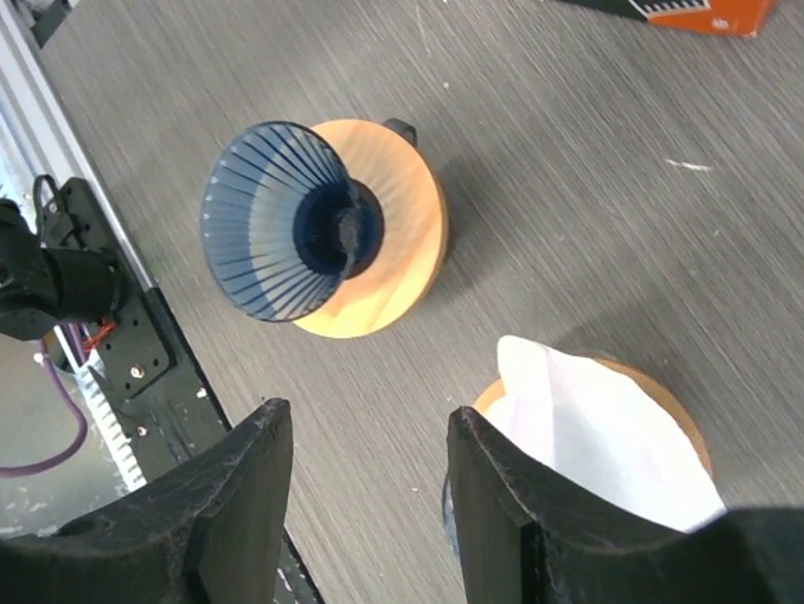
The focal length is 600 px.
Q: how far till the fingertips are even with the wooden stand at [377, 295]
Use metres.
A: ~0.15 metres.
